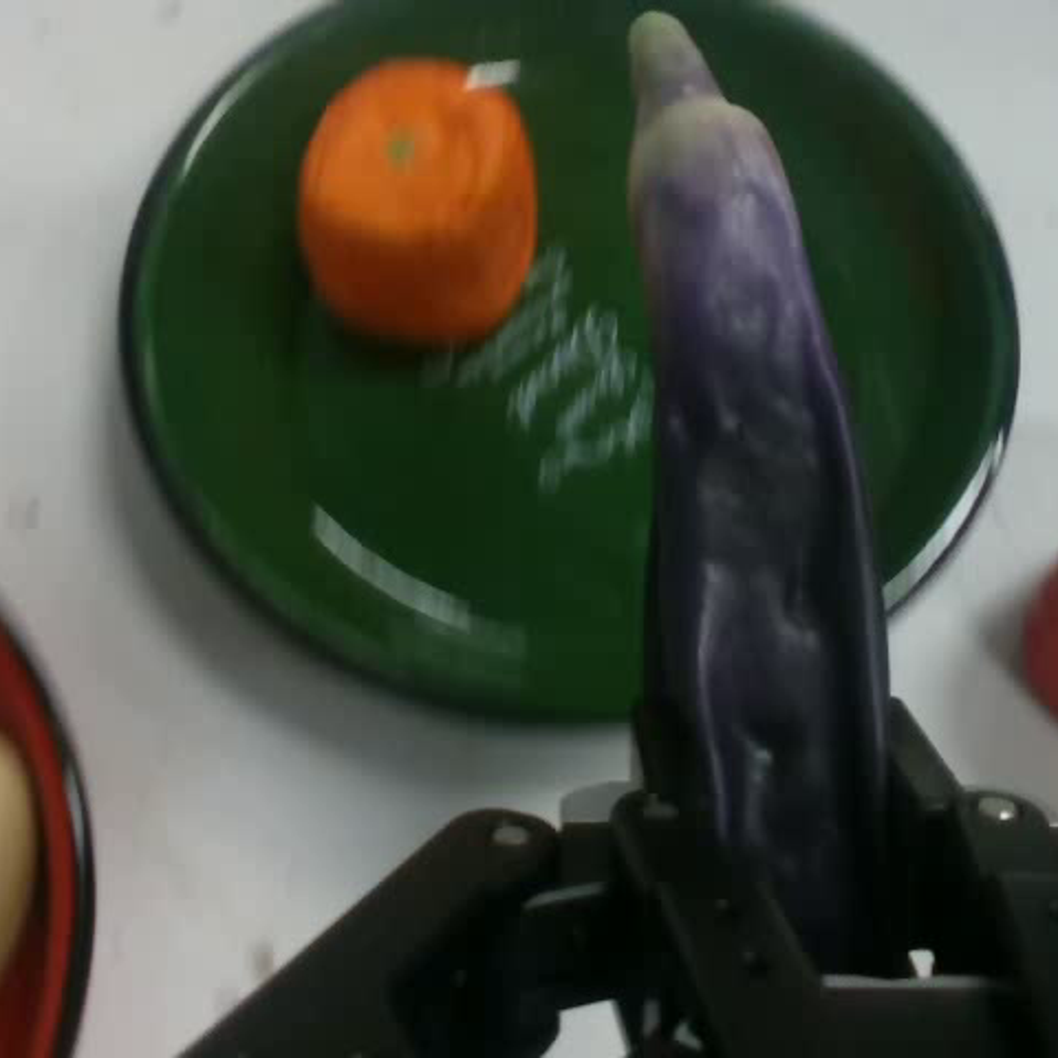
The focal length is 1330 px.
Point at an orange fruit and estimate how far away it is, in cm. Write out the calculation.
Location: (417, 197)
Opposite edges: (418, 58), (418, 344)
Span in the image = 344 − 58 = 286 px
Actual span ≈ 7.3 cm
Depth = focal length × actual span ÷ span in the image = 1330 × 7.3 ÷ 286 = 33.9 cm
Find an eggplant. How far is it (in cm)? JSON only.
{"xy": [759, 554], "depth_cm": 16.4}
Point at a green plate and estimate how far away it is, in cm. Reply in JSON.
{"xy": [404, 598], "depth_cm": 33.8}
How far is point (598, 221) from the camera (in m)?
0.385
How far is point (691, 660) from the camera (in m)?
0.161
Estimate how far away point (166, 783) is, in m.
0.326
